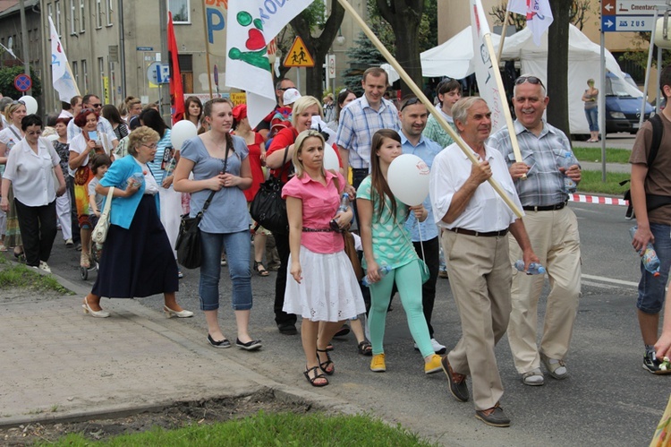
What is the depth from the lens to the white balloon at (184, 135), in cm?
1024.2
